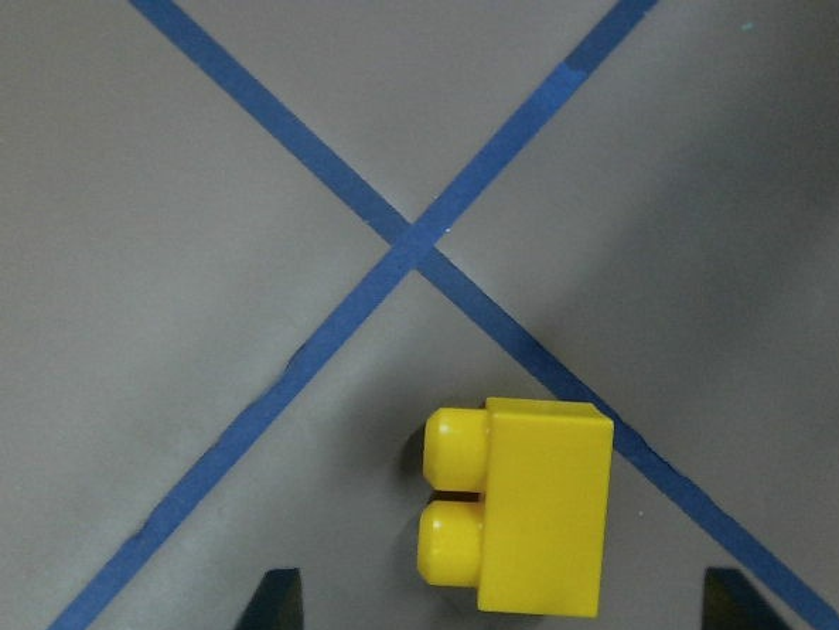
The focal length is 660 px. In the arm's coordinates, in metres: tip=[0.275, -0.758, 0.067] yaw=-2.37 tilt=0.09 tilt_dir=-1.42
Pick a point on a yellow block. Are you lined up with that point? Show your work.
Yellow block: at (527, 544)
Where the gripper would land: (494, 535)
Offset right in the picture ≈ 0.010 m
Offset up in the picture ≈ -0.003 m
Picture right, in the arm's axes = (cos(yaw), sin(yaw)) = (cos(-2.37), sin(-2.37)) = (-0.717, -0.697)
Picture up, in the arm's axes = (-sin(yaw), cos(yaw)) = (0.697, -0.717)
Move = offset right * picture right + offset up * picture up = 0.010 * (-0.717, -0.697) + (-0.003) * (0.697, -0.717) = (-0.009, -0.005) m
Target = tip + move = (0.275, -0.758) + (-0.009, -0.005) = (0.266, -0.763) m
Length of the move = sqrt((-0.009)^2 + (-0.005)^2) = 0.010 m
Lined up (within 0.02 m)? 0.010 < 0.02, so yes
